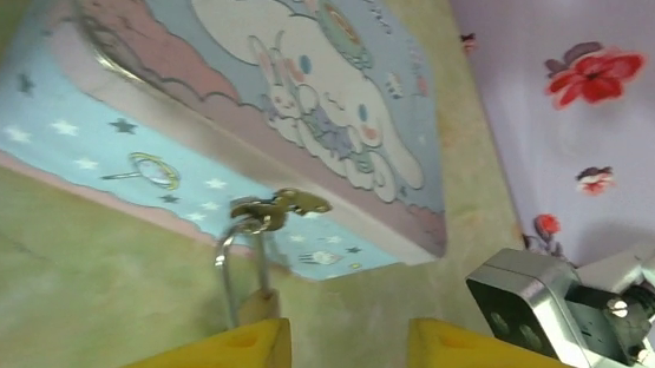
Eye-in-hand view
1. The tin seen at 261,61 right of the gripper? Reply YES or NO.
NO.
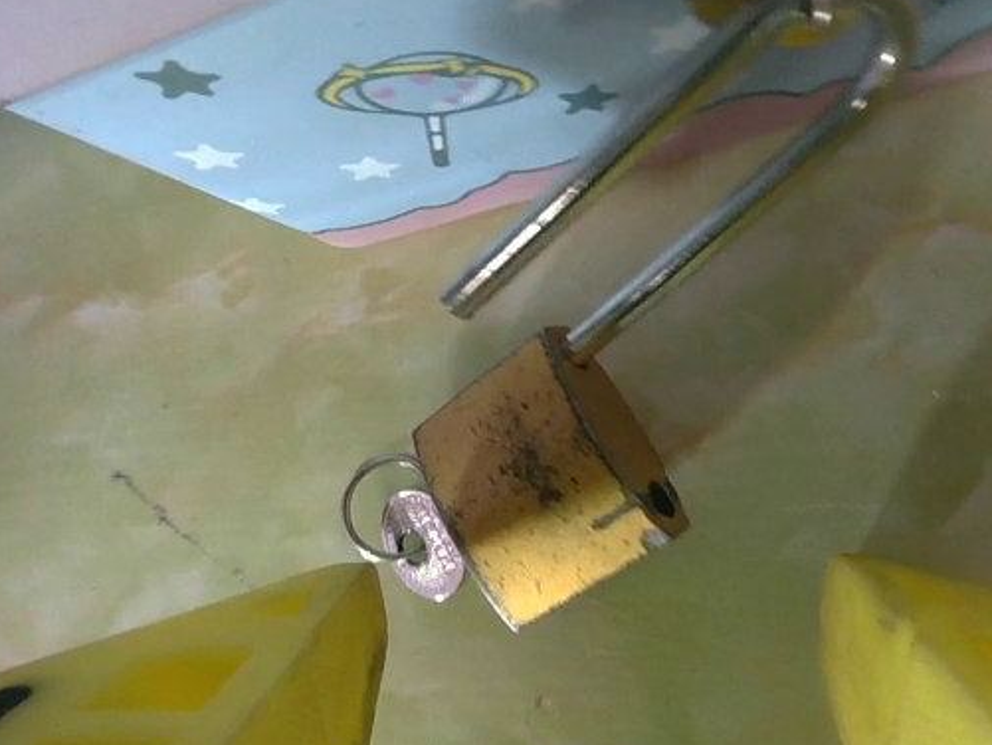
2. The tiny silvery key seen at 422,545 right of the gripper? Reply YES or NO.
NO.
